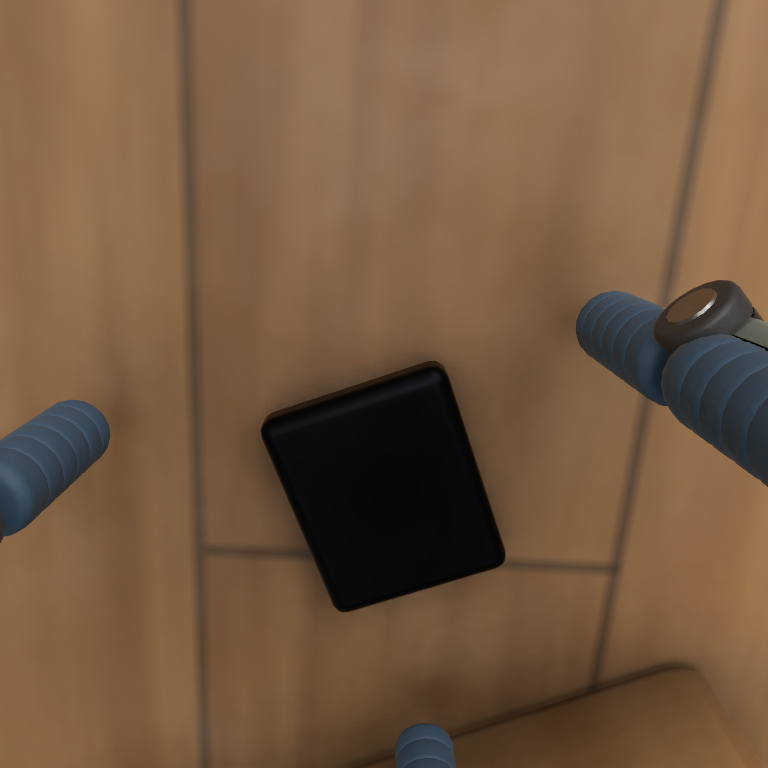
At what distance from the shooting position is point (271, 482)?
7.16 inches

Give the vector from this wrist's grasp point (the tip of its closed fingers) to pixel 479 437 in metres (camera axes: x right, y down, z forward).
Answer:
(0.029, -0.018, 0.015)

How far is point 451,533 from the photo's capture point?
0.17 meters

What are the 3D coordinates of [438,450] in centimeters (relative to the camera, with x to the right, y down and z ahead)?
(1.4, 1.7, 16.6)

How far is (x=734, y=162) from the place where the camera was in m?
0.16

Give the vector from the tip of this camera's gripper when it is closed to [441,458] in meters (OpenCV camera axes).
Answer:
(0.018, -0.013, 0.003)

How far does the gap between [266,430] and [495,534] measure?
0.216ft

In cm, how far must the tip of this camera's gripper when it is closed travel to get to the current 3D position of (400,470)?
1.3

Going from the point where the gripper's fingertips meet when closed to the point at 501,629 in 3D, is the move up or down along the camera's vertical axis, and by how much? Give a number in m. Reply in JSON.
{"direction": "down", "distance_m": 0.041}

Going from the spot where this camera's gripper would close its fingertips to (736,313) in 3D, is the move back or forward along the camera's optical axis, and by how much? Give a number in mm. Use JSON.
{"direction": "back", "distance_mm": 62}

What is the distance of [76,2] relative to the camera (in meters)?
0.15

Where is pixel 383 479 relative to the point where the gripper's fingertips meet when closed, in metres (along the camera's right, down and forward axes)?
(0.003, -0.008, 0.005)

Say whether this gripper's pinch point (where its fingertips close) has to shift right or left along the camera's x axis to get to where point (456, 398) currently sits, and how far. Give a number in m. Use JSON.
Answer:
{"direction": "right", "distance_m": 0.022}

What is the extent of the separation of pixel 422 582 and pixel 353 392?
56mm

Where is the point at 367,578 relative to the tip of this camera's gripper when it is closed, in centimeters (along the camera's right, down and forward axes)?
(-0.1, 2.0, 1.3)

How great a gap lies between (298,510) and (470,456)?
0.05 metres

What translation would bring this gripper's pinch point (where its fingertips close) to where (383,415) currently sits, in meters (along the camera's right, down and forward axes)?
(0.003, -0.024, 0.000)

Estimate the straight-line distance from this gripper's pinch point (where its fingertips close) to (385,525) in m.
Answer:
0.01

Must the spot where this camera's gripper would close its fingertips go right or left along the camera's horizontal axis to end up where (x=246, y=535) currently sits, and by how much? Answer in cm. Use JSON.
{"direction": "left", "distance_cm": 3.5}

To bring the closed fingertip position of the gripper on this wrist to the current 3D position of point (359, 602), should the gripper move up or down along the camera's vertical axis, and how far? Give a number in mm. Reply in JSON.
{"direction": "down", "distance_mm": 27}
